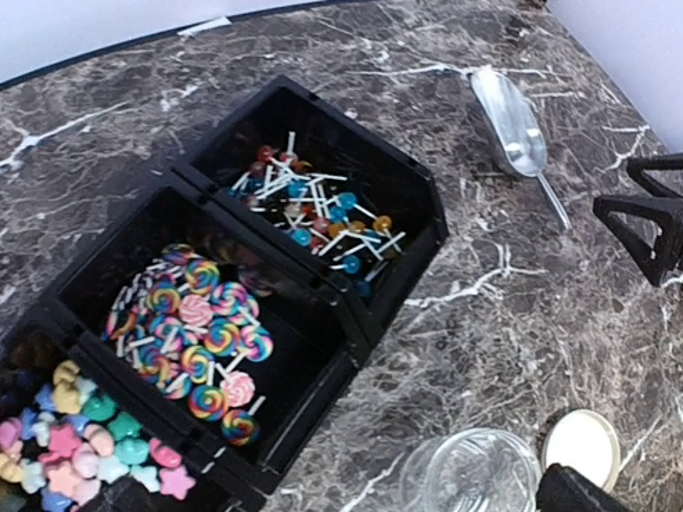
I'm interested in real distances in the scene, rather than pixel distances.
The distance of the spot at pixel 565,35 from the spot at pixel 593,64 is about 6.5 centimetres.
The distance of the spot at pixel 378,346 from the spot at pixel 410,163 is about 13.9 centimetres.
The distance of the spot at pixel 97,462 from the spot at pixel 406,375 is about 23.1 centimetres.
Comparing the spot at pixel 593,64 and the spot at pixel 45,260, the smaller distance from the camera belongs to the spot at pixel 45,260.
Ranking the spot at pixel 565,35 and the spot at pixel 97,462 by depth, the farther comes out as the spot at pixel 565,35.
